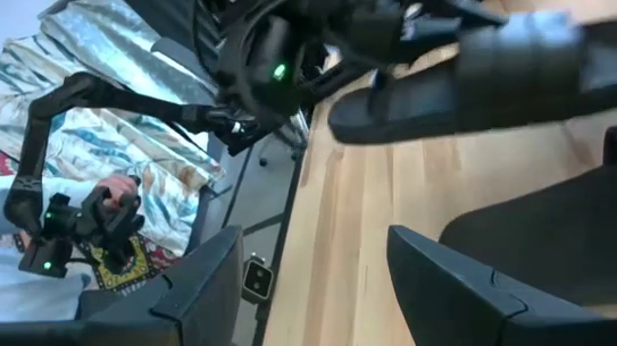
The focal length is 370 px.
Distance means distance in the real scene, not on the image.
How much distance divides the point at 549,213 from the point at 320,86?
55.5 cm

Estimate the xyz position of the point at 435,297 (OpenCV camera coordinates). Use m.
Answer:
(0.028, 0.027, 0.082)

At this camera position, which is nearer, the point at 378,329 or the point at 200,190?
the point at 378,329

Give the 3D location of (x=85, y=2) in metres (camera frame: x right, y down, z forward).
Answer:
(-1.818, -1.391, 2.918)

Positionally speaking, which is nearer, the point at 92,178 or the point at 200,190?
the point at 92,178

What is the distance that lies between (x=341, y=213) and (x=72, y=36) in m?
2.973

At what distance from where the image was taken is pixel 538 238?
0.943ft

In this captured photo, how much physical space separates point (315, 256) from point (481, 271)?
0.428 m

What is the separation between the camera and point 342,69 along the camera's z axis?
770 mm

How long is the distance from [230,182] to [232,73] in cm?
283.0

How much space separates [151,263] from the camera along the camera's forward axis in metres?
2.257

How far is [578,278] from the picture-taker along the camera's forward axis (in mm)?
255

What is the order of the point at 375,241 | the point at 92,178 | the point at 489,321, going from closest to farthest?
1. the point at 489,321
2. the point at 375,241
3. the point at 92,178

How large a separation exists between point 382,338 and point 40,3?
367.9cm

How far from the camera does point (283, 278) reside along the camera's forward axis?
1.678 ft

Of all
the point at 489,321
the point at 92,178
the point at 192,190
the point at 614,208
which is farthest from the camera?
the point at 192,190

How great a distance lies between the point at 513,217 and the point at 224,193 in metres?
2.804

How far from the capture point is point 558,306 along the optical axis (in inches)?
2.57

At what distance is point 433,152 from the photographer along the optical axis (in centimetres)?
46.6

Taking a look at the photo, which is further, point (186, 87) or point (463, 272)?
point (186, 87)

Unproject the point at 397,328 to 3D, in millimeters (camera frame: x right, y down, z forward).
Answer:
(83, 147, 351)

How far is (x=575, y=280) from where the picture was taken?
0.840 feet

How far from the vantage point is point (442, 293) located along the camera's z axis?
79mm
